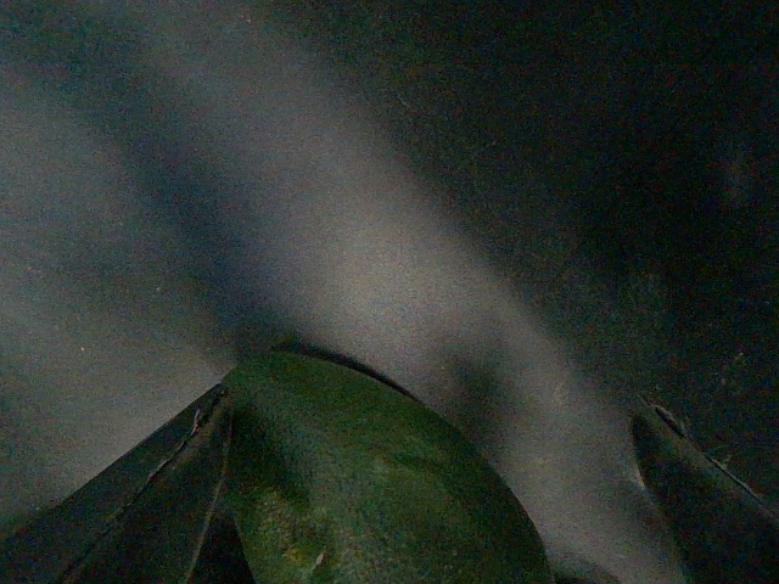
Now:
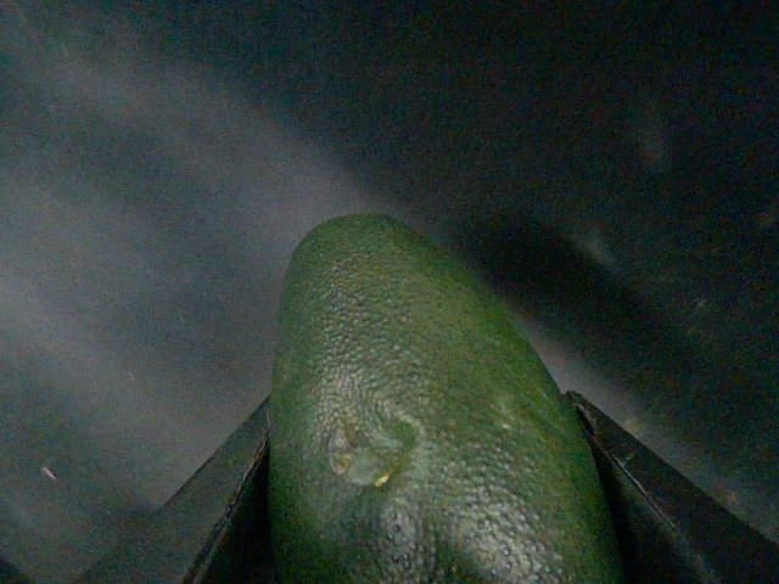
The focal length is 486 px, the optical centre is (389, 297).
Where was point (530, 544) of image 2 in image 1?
moved
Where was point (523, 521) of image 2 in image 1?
moved
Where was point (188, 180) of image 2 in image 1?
[187, 102]
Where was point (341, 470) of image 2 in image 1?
moved
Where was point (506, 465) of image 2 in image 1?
moved
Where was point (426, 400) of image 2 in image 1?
moved
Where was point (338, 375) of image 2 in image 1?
moved
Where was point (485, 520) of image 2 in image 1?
moved
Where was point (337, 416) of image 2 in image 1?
moved
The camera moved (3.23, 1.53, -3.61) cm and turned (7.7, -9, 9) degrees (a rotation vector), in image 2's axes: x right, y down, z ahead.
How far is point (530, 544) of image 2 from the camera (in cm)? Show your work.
Match in image 1: it moved, so can't triangulate
Depth by eye ≈ 5.8 cm
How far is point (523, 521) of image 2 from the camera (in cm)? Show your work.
Match in image 1: it moved, so can't triangulate
Depth by eye ≈ 5.9 cm
